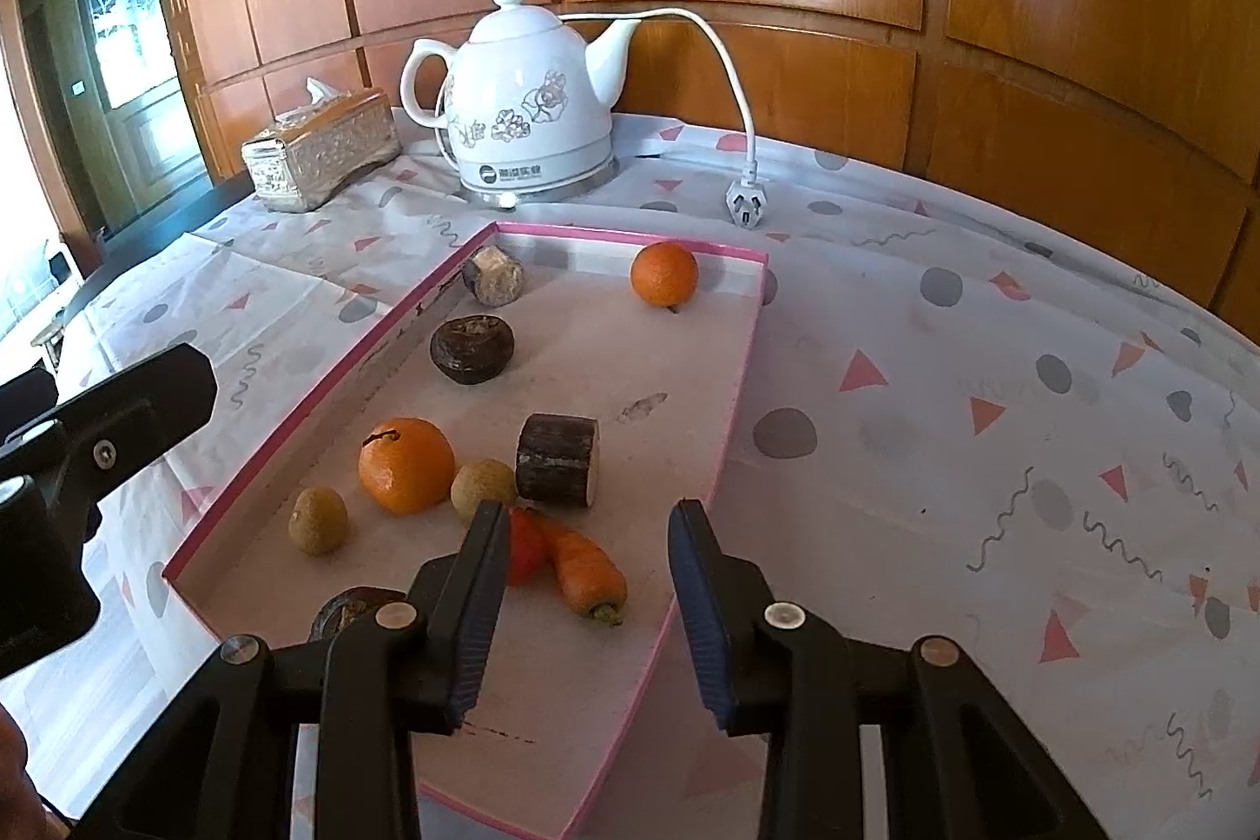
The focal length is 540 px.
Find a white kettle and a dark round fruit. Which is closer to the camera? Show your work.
White kettle: at (530, 95), depth ≈ 38.7 cm
Dark round fruit: at (471, 350), depth ≈ 26.2 cm
Compare the depths: 26.2 < 38.7
Answer: dark round fruit
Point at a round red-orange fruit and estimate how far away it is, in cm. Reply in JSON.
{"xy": [405, 456], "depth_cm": 19.9}
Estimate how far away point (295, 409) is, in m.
0.228
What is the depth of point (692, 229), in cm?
34.7
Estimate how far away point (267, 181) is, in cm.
52.4
